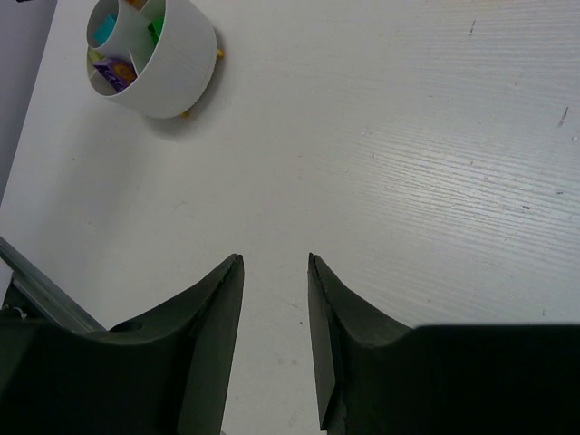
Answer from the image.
Say the depth of the purple brick @ 115,70.
(1) 19.7 cm
(2) 38.6 cm
=> 2
How far into the scene is the surface at 69,276, counting from the camera?
(1) 57.2 cm
(2) 31.2 cm
=> 1
Tell me the distance between the surface at 362,248 and the purple brick @ 115,70.
(1) 15.3 cm
(2) 32.6 cm
=> 2
